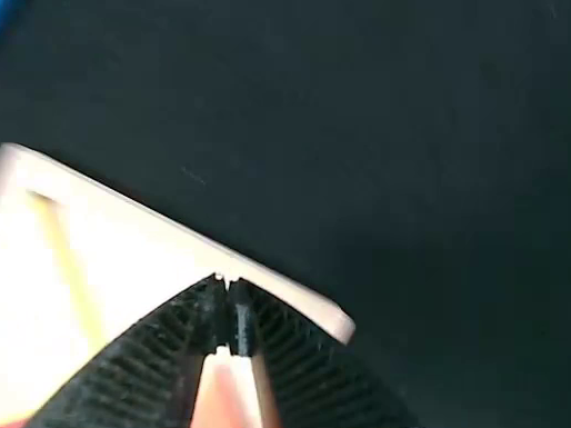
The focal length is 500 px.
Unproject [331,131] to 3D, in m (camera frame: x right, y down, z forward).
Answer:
(0.015, -0.028, 0.171)

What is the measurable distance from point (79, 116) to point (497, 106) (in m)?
0.14

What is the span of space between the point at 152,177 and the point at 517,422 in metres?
0.16

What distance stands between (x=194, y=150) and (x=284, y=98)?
3.4 centimetres

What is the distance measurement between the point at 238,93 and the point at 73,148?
0.184ft

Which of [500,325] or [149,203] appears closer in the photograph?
[149,203]

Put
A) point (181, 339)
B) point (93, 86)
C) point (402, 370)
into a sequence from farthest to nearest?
point (402, 370) → point (93, 86) → point (181, 339)

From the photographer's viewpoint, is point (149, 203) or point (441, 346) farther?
point (441, 346)

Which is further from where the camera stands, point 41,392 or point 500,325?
point 500,325

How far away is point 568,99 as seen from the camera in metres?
0.18

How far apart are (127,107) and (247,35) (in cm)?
4.5

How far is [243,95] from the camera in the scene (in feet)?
0.54

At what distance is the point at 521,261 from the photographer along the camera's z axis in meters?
0.19

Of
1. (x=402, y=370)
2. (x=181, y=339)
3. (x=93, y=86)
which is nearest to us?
(x=181, y=339)

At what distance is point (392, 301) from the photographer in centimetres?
18.2

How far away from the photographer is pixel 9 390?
0.17 meters

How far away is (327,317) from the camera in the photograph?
0.582 ft

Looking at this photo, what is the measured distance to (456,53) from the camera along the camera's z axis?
17.3cm

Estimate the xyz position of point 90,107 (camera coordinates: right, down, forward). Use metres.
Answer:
(-0.063, -0.034, 0.160)

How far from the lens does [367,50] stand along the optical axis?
0.17 meters

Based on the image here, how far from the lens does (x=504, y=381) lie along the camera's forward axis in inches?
7.56

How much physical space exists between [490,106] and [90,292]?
0.15 metres

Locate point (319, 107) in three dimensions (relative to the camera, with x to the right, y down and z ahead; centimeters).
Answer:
(1.1, -3.5, 16.9)
